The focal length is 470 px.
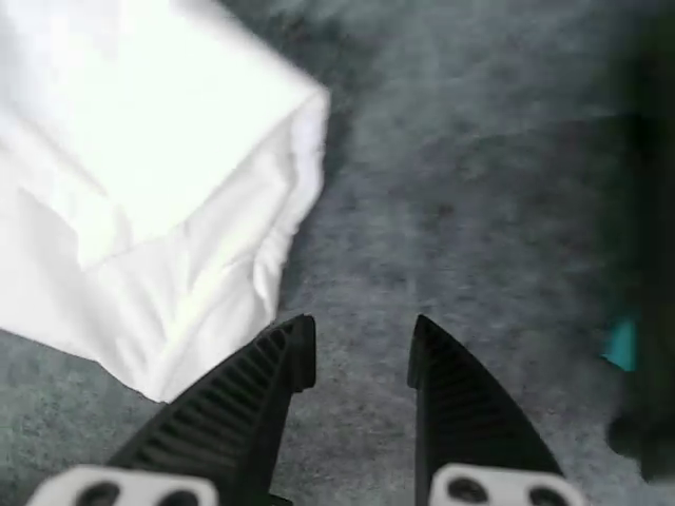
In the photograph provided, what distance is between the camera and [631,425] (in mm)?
188

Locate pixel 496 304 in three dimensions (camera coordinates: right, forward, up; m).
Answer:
(0.059, 0.190, -0.020)

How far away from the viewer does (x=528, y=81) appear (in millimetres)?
155

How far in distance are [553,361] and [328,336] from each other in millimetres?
96

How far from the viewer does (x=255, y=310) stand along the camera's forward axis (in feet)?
0.60

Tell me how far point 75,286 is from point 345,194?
111 millimetres

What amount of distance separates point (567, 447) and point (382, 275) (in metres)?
0.12

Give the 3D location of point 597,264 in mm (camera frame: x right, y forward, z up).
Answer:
(96, 183, -4)

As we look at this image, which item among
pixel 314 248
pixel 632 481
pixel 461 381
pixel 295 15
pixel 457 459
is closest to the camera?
pixel 457 459

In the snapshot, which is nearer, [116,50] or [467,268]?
[116,50]

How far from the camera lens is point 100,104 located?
0.16 metres

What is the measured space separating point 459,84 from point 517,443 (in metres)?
0.11

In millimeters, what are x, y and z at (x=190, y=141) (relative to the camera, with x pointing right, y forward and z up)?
(-53, 162, 38)

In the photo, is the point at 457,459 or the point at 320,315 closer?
the point at 457,459

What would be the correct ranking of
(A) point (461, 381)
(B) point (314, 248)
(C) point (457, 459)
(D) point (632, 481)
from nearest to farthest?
1. (C) point (457, 459)
2. (A) point (461, 381)
3. (B) point (314, 248)
4. (D) point (632, 481)

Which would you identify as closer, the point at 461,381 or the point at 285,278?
the point at 461,381

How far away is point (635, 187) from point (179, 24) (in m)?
0.16

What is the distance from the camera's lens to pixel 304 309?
190 millimetres

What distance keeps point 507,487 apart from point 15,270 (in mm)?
189

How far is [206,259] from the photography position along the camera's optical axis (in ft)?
0.59

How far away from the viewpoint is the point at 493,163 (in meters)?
0.17

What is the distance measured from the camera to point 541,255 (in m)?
0.18

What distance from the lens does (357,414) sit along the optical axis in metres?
0.21
